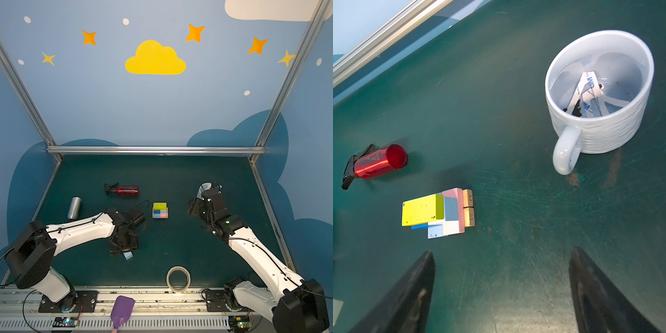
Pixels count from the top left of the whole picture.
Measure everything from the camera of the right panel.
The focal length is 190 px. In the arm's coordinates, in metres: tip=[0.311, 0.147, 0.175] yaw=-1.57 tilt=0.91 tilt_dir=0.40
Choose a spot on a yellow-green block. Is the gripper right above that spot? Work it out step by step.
Yellow-green block: pixel (423, 208)
Spot straight below the gripper: (553, 238)
Offset right in the picture ~ -0.147 m
Offset up in the picture ~ 0.034 m
Picture right, in the arm's axes = (cos(yaw), sin(yaw)) = (cos(-1.57), sin(-1.57)) = (0.001, -1.000)
Picture up, in the arm's axes = (-sin(yaw), cos(yaw)) = (1.000, 0.001)
Move = offset right * picture right + offset up * picture up = -0.147 * (0.001, -1.000) + 0.034 * (1.000, 0.001) = (0.034, 0.147) m
New position = tip + move = (0.311, 0.147) + (0.034, 0.147) = (0.345, 0.294) m
Length of the move = sqrt(0.034**2 + 0.147**2) = 0.151 m
Lined up (within 0.02 m)? 0.151 >= 0.02, so no
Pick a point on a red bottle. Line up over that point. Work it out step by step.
Red bottle: pixel (379, 164)
Spot straight below the gripper: (553, 238)
Offset right in the picture ~ -0.307 m
Offset up in the picture ~ 0.118 m
Picture right, in the arm's axes = (cos(yaw), sin(yaw)) = (cos(-1.57), sin(-1.57)) = (0.001, -1.000)
Picture up, in the arm's axes = (-sin(yaw), cos(yaw)) = (1.000, 0.001)
Move = offset right * picture right + offset up * picture up = -0.307 * (0.001, -1.000) + 0.118 * (1.000, 0.001) = (0.118, 0.307) m
New position = tip + move = (0.311, 0.147) + (0.118, 0.307) = (0.429, 0.454) m
Length of the move = sqrt(0.118**2 + 0.307**2) = 0.329 m
Lined up before the move (within 0.02 m)? 0.329 >= 0.02, so no
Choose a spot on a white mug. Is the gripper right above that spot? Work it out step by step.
White mug: pixel (601, 94)
Spot straight below the gripper: (553, 238)
Offset right in the picture ~ 0.079 m
Offset up in the picture ~ 0.160 m
Picture right, in the arm's axes = (cos(yaw), sin(yaw)) = (cos(-1.57), sin(-1.57)) = (0.001, -1.000)
Picture up, in the arm's axes = (-sin(yaw), cos(yaw)) = (1.000, 0.001)
Move = offset right * picture right + offset up * picture up = 0.079 * (0.001, -1.000) + 0.160 * (1.000, 0.001) = (0.160, -0.079) m
New position = tip + move = (0.311, 0.147) + (0.160, -0.079) = (0.471, 0.068) m
Length of the move = sqrt(0.160**2 + (-0.079)**2) = 0.178 m
Lined up (within 0.02 m)? 0.178 >= 0.02, so no
